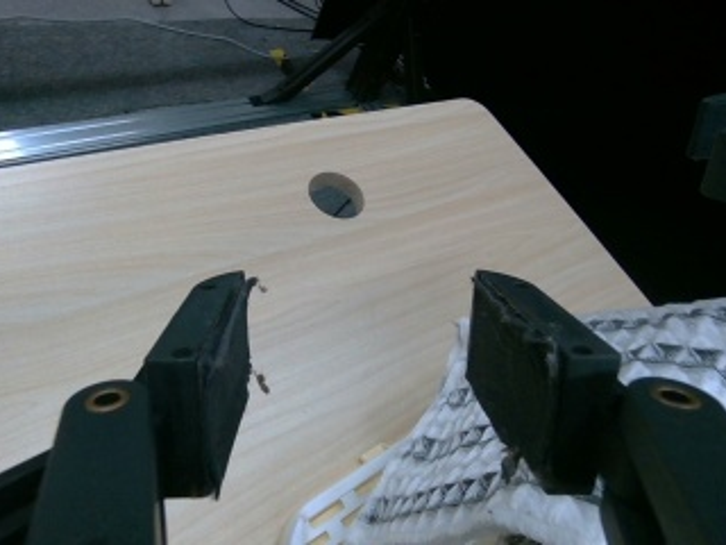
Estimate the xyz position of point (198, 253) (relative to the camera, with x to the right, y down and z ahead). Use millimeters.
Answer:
(-114, -13, 331)

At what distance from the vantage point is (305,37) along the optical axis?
1567 mm

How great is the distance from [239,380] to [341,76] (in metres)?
1.554

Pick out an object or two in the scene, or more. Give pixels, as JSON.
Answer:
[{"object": "cloth", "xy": [636, 375]}]

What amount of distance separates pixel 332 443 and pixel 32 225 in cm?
23.3

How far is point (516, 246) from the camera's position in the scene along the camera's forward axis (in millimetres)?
459

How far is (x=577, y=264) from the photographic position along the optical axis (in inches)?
18.76

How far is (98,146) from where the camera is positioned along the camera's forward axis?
1.061 meters

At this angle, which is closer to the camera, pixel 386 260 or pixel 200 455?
pixel 200 455

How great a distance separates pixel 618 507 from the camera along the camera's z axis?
0.068 m

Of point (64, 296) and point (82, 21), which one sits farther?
point (82, 21)

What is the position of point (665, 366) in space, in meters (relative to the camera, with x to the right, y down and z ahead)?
(0.097, 0.030, 0.166)

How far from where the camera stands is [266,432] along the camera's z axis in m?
0.287

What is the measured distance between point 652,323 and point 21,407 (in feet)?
0.969

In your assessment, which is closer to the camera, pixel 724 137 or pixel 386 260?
pixel 724 137

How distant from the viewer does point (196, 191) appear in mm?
357

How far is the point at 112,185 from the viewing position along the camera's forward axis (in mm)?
332

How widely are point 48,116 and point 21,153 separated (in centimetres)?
13.0
